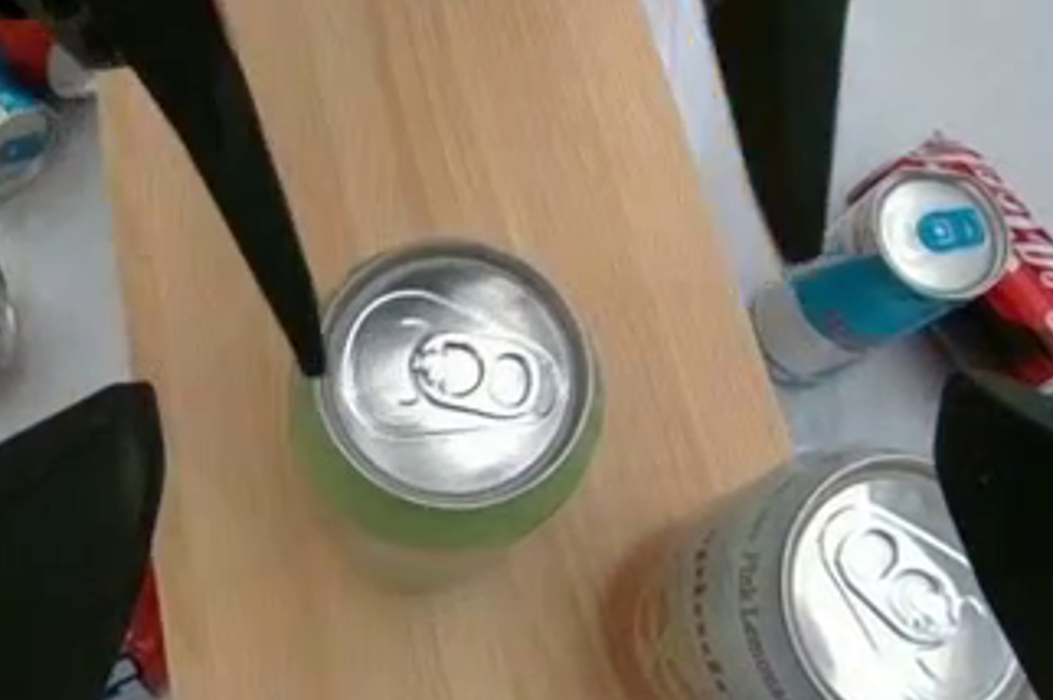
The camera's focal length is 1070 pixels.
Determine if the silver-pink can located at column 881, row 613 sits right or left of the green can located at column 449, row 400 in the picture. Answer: Right.
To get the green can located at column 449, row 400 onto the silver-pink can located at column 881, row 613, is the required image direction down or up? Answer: Down.
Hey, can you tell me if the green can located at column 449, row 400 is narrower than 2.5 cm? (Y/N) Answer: N.
